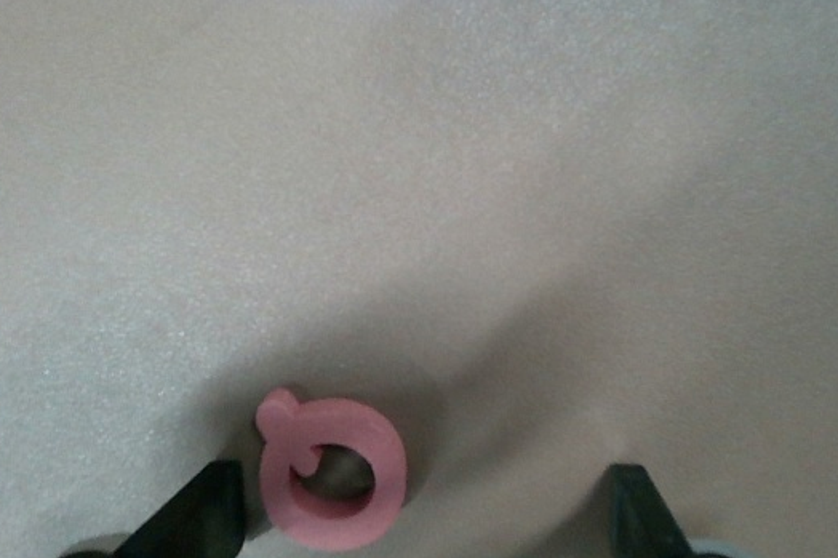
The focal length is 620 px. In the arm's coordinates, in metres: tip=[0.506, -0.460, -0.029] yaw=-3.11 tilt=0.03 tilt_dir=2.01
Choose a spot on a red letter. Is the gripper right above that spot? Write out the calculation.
Red letter: pixel (331, 470)
Where the gripper would land: (428, 493)
Gap right in the image ≈ -0.020 m
Gap up in the image ≈ 0.018 m
Image right, in the arm's axes = (cos(yaw), sin(yaw)) = (cos(-3.11), sin(-3.11)) = (-1.000, -0.032)
Image up, in the arm's axes = (-sin(yaw), cos(yaw)) = (0.032, -1.000)
Move = gap right × image right + gap up × image up = -0.020 × (-1.000, -0.032) + 0.018 × (0.032, -1.000) = (0.021, -0.017) m
New position = tip + move = (0.506, -0.460) + (0.021, -0.017) = (0.527, -0.477) m
Length of the move = √(0.021² + (-0.017)²) = 0.027 m
Lined up (within 0.02 m)? 0.027 ≥ 0.02, so no
